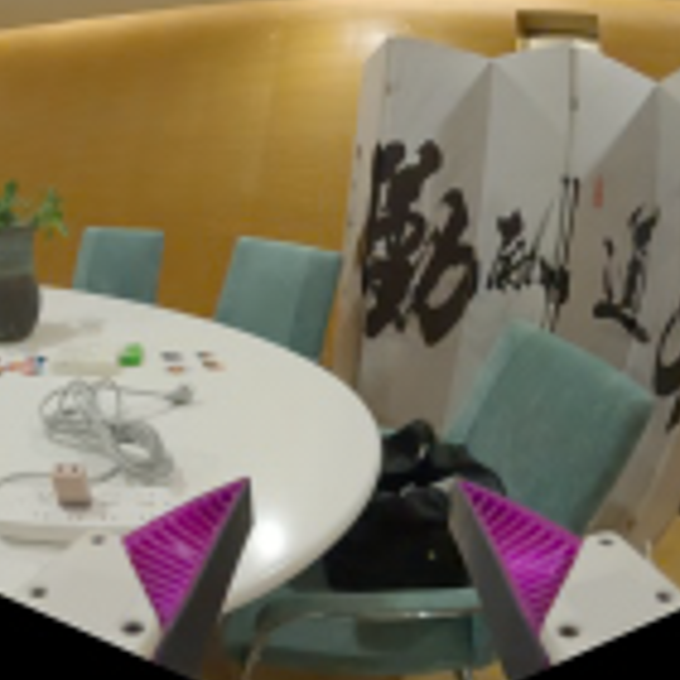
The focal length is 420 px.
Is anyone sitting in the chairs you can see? No, nobody is.
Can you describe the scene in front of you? A round white table holds a potted plant, a coiled grey cable, a power strip with a plug in it and a few small items. Teal chairs stand around it, and the nearest one has a black bag or garment on its seat. Behind them are a warm yellow-brown wall and a folding screen with large black calligraphy.
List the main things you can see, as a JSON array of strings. ["white table", "teal chairs", "folding screen with calligraphy", "potted plant", "coiled grey cable", "power strip", "pinkish plug", "small green object", "black bag or garment"]
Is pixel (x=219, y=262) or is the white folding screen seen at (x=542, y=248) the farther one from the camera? Of the two, pixel (x=219, y=262) and the white folding screen seen at (x=542, y=248), the farther is pixel (x=219, y=262).
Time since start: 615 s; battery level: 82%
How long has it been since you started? 615 s
